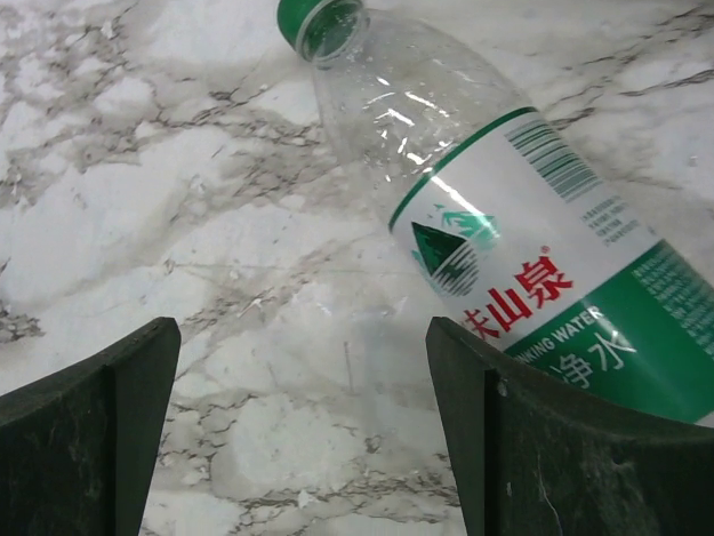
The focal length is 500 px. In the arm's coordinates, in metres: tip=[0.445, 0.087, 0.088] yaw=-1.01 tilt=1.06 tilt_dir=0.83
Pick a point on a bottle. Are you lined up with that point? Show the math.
Bottle: at (555, 276)
Spot straight below the gripper: (375, 326)
Gap right in the image ≈ 0.071 m
Gap up in the image ≈ 0.012 m
Image right, in the arm's axes = (cos(yaw), sin(yaw)) = (cos(-1.01), sin(-1.01)) = (0.532, -0.847)
Image up, in the arm's axes = (-sin(yaw), cos(yaw)) = (0.847, 0.532)
Move = gap right * image right + gap up * image up = 0.071 * (0.532, -0.847) + 0.012 * (0.847, 0.532) = (0.048, -0.054) m
Goal = tip + move = (0.445, 0.087) + (0.048, -0.054) = (0.493, 0.033) m
Distance to move = sqrt(0.048^2 + (-0.054)^2) = 0.072 m
Lined up (within 0.02 m)? 0.072 >= 0.02, so no
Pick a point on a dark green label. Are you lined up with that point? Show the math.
Dark green label: at (650, 344)
Spot straight below the gripper: (375, 326)
Gap right in the image ≈ 0.093 m
Gap up in the image ≈ -0.006 m
Image right, in the arm's axes = (cos(yaw), sin(yaw)) = (cos(-1.01), sin(-1.01)) = (0.532, -0.847)
Image up, in the arm's axes = (-sin(yaw), cos(yaw)) = (0.847, 0.532)
Move = gap right * image right + gap up * image up = 0.093 * (0.532, -0.847) + (-0.006) * (0.847, 0.532) = (0.044, -0.082) m
Goal = tip + move = (0.445, 0.087) + (0.044, -0.082) = (0.489, 0.005) m
Distance to move = sqrt(0.044^2 + (-0.082)^2) = 0.093 m
Lined up (within 0.02 m)? 0.093 >= 0.02, so no
